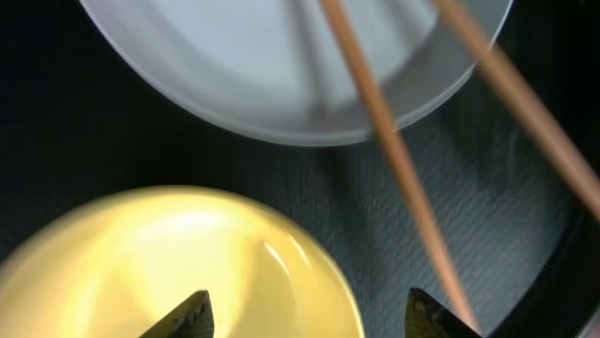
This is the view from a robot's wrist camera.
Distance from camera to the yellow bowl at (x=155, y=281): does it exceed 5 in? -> Yes.
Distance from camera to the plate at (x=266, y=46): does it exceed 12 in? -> No.
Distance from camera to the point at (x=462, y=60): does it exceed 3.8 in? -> Yes.
